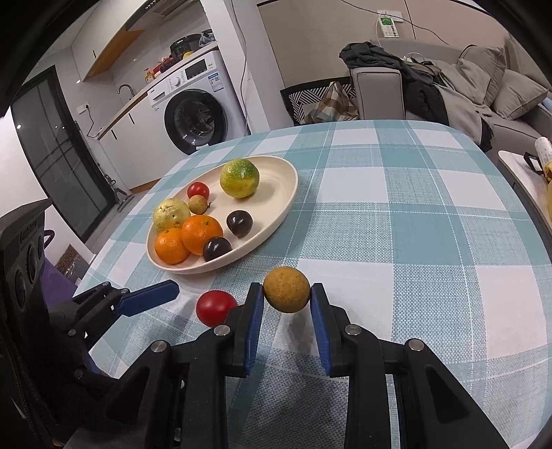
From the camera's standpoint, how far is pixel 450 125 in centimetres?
57.4

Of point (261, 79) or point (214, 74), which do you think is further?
point (261, 79)

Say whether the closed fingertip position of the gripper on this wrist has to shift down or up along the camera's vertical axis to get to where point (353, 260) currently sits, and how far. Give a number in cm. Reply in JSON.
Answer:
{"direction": "up", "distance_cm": 2.0}

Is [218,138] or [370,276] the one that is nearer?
[370,276]

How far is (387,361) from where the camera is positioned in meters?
0.06

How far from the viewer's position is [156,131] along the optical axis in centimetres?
130.9

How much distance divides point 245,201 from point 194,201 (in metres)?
0.07

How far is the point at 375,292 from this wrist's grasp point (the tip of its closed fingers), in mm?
61

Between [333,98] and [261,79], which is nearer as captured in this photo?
[261,79]

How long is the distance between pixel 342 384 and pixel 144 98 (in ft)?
6.23

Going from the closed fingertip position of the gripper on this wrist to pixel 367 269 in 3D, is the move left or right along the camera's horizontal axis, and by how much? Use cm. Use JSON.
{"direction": "right", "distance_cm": 6.0}

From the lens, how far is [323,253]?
170 millimetres

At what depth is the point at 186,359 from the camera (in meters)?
0.07

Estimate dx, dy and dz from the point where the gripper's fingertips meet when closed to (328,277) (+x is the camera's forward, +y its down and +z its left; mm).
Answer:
(24, -8, -30)

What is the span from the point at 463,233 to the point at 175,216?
0.29 meters

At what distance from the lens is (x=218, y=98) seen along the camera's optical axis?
979 millimetres

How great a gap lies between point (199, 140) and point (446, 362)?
1530mm

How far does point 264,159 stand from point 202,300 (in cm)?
20.5

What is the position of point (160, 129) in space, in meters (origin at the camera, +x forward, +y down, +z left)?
(1.285, -0.866, 0.989)

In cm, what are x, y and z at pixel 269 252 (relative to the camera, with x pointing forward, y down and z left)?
(18.7, 1.2, 1.5)

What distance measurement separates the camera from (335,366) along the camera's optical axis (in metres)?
0.06

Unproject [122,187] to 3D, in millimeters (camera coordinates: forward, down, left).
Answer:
(1922, -620, 1968)

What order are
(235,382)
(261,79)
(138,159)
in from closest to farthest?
1. (235,382)
2. (261,79)
3. (138,159)

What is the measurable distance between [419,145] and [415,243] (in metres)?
0.20

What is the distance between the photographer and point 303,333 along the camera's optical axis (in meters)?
0.13

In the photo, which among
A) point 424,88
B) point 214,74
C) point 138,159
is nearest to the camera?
point 424,88

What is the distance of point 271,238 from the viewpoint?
19.8cm
